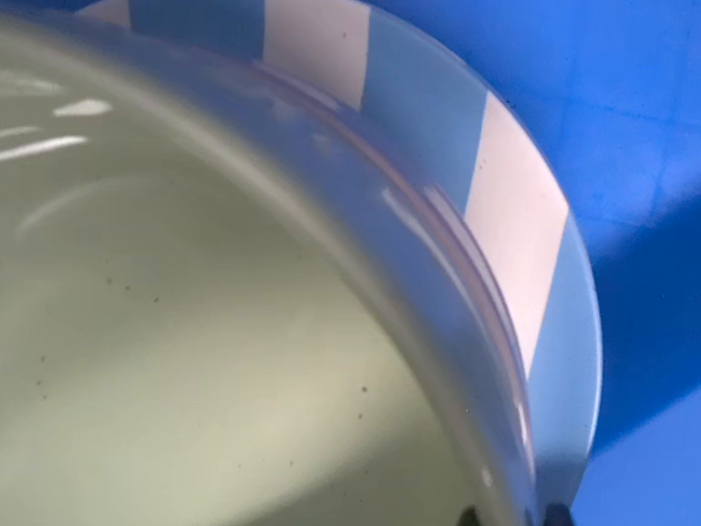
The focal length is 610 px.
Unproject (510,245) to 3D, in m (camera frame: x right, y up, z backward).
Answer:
(0.045, 0.004, -0.168)

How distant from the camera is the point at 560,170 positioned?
0.198 m

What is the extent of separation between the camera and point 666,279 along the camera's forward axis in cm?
19.6

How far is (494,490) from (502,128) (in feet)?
0.356

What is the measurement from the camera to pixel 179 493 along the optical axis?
15.2 centimetres

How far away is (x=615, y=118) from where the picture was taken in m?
0.188

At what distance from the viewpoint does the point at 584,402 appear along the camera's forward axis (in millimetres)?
172

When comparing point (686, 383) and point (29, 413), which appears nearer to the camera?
point (29, 413)

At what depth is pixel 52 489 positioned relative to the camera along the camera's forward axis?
15.5 centimetres

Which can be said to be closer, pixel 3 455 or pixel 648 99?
pixel 3 455

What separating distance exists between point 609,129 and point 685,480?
106mm

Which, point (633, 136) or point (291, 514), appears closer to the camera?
point (291, 514)

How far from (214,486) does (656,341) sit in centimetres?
14.5

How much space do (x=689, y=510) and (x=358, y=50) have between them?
0.501 feet

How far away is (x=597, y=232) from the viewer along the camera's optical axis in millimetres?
199

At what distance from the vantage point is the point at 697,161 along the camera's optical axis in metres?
0.183

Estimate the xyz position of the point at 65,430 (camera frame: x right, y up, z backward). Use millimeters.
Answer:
(-56, -31, -152)
